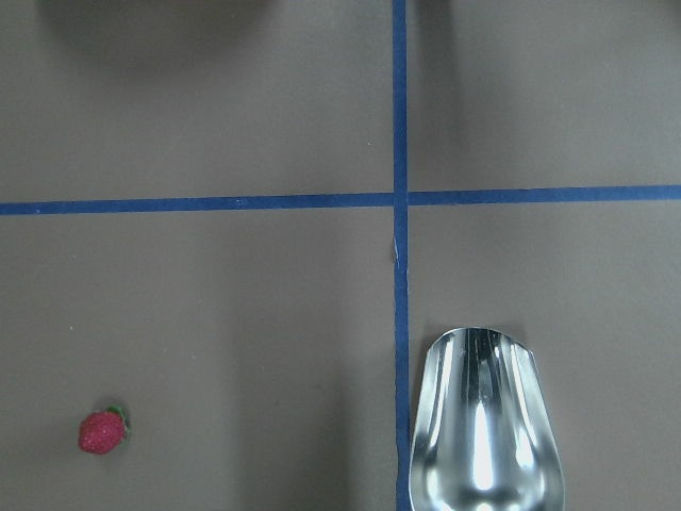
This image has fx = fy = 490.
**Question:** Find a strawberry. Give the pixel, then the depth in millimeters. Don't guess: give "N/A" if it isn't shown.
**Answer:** (103, 432), 358 millimetres

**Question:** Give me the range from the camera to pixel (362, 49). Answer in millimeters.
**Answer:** about 367 millimetres

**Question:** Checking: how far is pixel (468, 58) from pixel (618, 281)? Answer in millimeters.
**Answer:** about 192 millimetres

